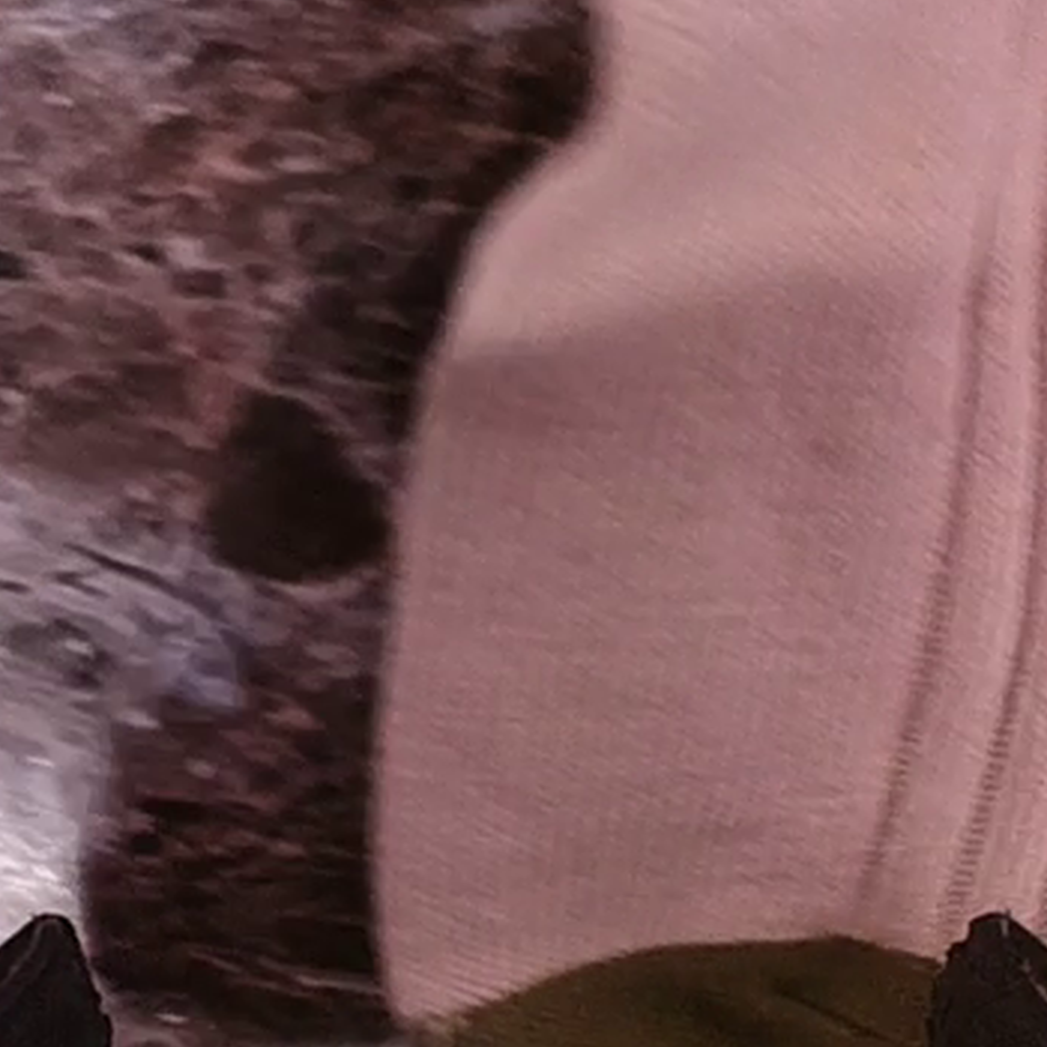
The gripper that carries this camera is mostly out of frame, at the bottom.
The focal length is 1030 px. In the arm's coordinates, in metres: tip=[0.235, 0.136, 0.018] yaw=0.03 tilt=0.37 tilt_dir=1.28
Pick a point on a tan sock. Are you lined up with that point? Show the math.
Tan sock: at (791, 474)
Spot straight below the gripper: (516, 1038)
Offset right in the image ≈ 0.025 m
Offset up in the image ≈ 0.056 m
Image right, in the arm's axes = (cos(yaw), sin(yaw)) = (cos(0.03), sin(0.03)) = (1.000, 0.030)
Image up, in the arm's axes = (-sin(yaw), cos(yaw)) = (-0.030, 1.000)
Move = offset right * image right + offset up * image up = 0.025 * (1.000, 0.030) + 0.056 * (-0.030, 1.000) = (0.023, 0.057) m
Target = tip + move = (0.235, 0.136) + (0.023, 0.057) = (0.258, 0.193) m
Length of the move = sqrt(0.023^2 + 0.057^2) = 0.061 m
Lined up (within 0.02 m)? 0.061 >= 0.02, so no
